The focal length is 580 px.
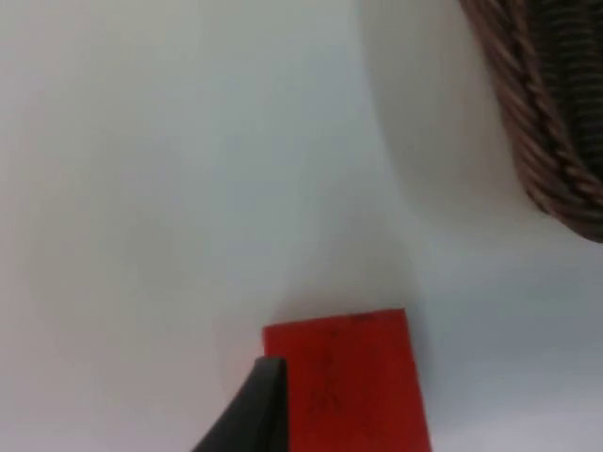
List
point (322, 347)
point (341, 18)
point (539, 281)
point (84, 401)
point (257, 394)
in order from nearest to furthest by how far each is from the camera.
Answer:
point (257, 394) → point (322, 347) → point (84, 401) → point (539, 281) → point (341, 18)

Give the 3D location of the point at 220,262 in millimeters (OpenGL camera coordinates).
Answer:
(-35, -11, -244)

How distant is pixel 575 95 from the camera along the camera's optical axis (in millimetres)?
257

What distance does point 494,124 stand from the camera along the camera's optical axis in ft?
0.88

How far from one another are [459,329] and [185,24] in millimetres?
185

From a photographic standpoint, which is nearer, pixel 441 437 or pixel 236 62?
pixel 441 437

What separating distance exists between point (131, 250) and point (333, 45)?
0.13 m

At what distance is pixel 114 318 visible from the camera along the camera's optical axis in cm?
23.5

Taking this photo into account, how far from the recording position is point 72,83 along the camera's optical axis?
259 millimetres

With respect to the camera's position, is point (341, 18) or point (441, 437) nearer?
point (441, 437)

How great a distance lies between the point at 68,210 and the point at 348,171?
0.397 feet

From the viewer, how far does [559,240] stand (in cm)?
25.7

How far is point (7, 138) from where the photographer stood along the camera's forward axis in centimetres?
25.1

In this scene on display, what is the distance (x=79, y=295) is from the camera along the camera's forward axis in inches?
9.32

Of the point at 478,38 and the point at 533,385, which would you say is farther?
the point at 533,385

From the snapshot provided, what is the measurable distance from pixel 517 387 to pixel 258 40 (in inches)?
7.54

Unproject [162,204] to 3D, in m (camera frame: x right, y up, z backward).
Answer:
(-0.061, 0.014, -0.249)

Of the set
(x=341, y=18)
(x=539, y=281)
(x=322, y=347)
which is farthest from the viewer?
(x=341, y=18)

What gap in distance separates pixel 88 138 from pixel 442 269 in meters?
0.16

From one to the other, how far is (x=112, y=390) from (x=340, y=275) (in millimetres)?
102

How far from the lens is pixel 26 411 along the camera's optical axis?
22.4 centimetres

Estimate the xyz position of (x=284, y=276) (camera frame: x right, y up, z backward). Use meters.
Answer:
(-0.009, -0.017, -0.245)

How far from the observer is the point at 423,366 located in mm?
239
